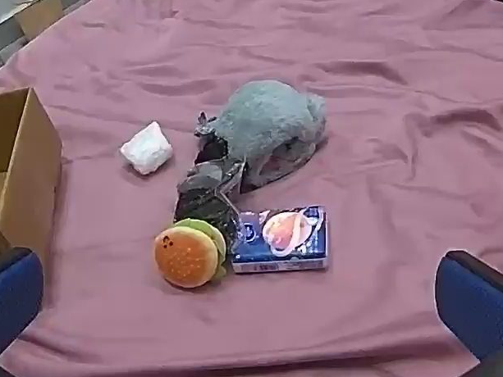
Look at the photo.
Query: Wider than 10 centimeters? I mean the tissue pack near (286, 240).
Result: No
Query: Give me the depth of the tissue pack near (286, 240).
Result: Approx. 44.6 centimeters
